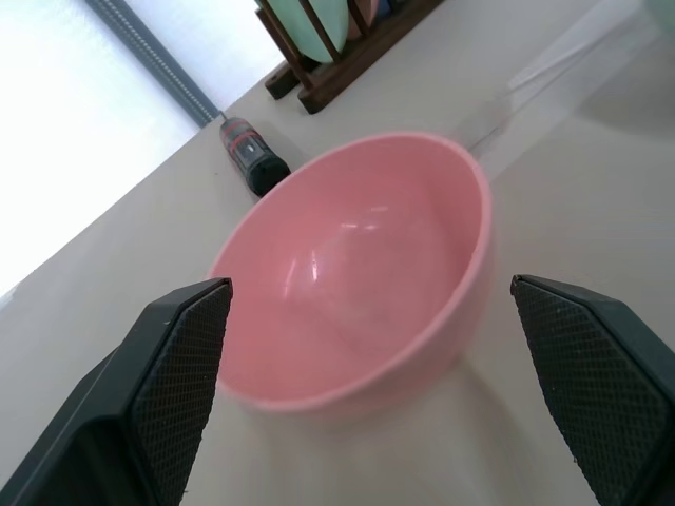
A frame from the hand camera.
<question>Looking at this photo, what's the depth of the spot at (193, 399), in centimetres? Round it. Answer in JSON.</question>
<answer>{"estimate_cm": 8}</answer>
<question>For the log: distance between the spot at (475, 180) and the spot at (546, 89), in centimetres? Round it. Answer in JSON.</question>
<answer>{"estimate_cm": 15}</answer>
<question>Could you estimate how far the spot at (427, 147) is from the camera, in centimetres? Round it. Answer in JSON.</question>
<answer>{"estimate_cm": 20}</answer>
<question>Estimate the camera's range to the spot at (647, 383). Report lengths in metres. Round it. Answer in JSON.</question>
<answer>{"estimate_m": 0.06}</answer>
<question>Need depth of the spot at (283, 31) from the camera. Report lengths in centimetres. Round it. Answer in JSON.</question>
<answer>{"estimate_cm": 42}</answer>
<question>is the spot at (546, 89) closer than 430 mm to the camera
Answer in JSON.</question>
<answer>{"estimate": true}</answer>
